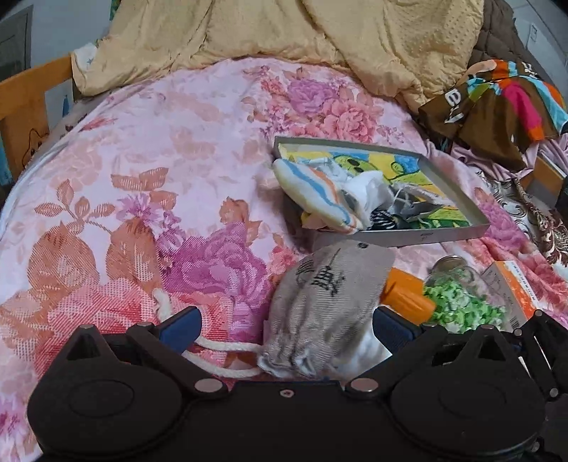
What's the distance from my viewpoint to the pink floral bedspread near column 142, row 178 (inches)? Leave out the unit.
8.5
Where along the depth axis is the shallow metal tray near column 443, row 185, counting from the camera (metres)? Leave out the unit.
0.485
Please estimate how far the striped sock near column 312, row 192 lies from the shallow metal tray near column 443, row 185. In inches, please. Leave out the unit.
15.0
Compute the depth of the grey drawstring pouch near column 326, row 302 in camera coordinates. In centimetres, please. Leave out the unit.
16.8
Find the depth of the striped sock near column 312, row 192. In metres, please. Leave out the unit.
0.269
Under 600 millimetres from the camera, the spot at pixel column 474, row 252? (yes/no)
Yes
